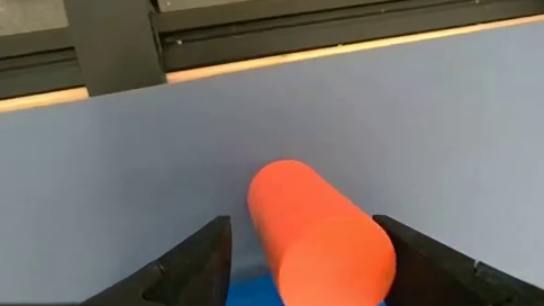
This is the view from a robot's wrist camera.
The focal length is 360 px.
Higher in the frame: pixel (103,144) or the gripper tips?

Pixel (103,144) is higher in the frame.

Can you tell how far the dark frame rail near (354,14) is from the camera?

The depth is 13.7 cm.

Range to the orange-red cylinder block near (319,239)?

The depth is 8.0 cm.

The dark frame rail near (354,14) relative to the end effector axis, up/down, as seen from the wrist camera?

Target offset 6.1 cm up.

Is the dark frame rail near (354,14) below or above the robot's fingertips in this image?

The dark frame rail near (354,14) appears above the robot's fingertips in the image.

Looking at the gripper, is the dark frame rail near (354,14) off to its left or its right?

Right, no doubt.

